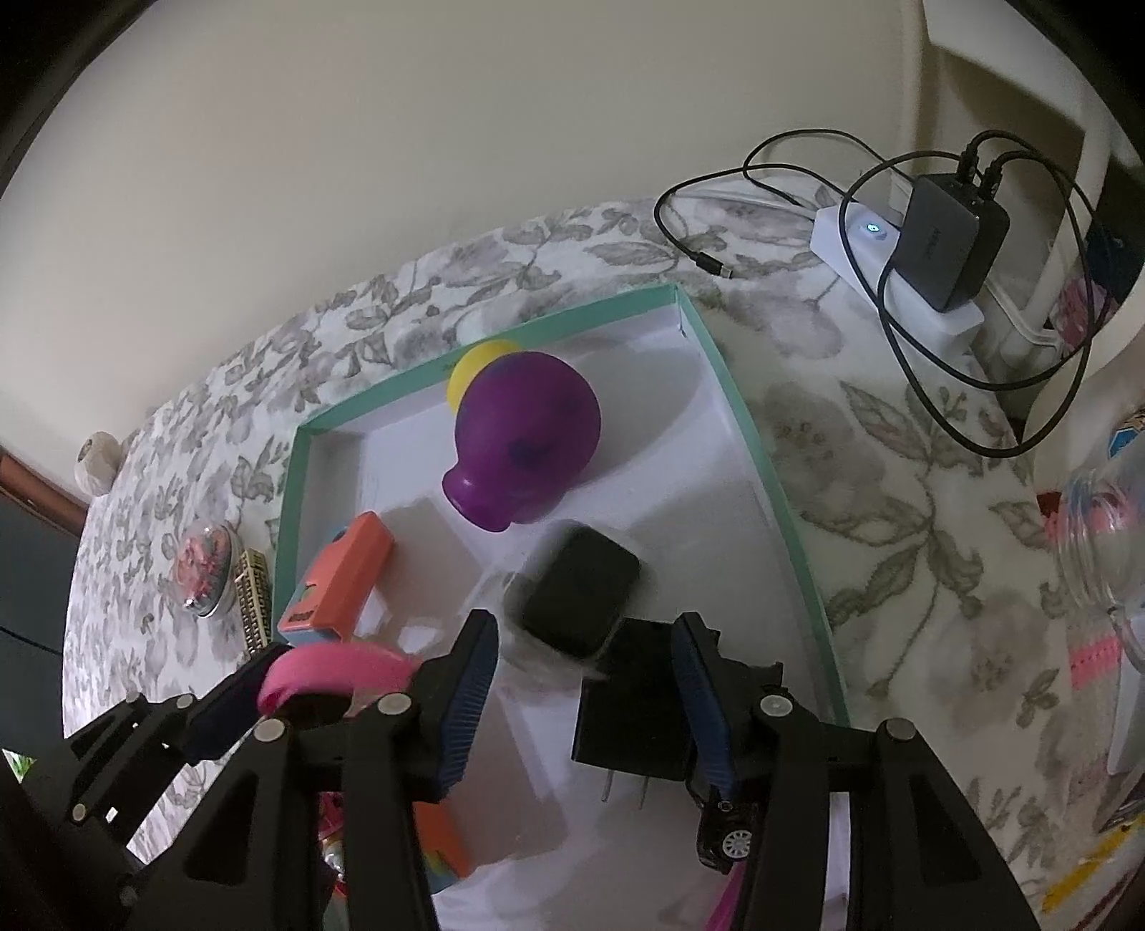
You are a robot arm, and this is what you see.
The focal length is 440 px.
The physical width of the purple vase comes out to 2.1 inches.
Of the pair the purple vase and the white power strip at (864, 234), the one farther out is the white power strip.
